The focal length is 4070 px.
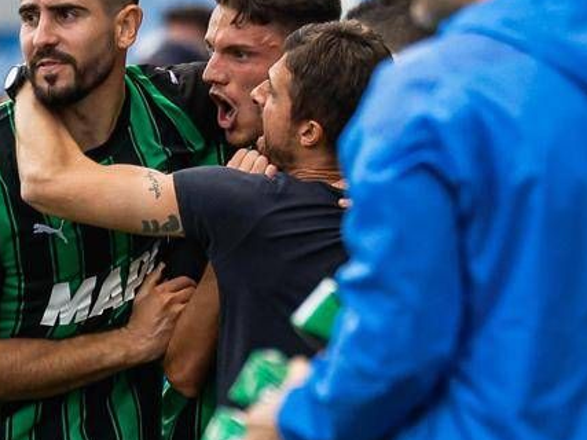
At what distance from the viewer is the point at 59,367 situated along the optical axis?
8.88 metres

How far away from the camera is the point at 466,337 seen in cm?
555

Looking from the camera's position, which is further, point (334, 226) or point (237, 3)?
point (237, 3)

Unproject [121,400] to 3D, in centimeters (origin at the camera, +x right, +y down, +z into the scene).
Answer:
(-39, 41, 925)

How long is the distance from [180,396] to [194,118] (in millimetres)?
702

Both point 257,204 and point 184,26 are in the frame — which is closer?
point 257,204

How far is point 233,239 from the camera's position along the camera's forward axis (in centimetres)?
781

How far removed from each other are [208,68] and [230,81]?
0.27ft

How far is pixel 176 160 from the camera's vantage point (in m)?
9.28

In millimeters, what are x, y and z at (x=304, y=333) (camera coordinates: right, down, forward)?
(17, 177, 6335)

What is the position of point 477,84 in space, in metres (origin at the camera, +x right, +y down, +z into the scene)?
(0.25, -0.18, 5.50)

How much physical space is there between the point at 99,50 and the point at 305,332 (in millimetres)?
3022

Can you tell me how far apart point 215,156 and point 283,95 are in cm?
133

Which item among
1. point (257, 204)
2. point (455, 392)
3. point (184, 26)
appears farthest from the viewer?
point (184, 26)

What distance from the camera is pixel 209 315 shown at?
8867 mm

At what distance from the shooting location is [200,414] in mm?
9086

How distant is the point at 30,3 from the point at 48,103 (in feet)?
0.92

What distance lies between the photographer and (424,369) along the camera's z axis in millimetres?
5439

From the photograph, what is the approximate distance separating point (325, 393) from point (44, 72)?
3617mm

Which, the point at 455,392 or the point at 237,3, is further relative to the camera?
the point at 237,3

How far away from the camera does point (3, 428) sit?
9203mm

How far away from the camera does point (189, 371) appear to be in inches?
351

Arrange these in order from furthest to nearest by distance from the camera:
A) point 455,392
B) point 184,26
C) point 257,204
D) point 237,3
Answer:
point 184,26, point 237,3, point 257,204, point 455,392
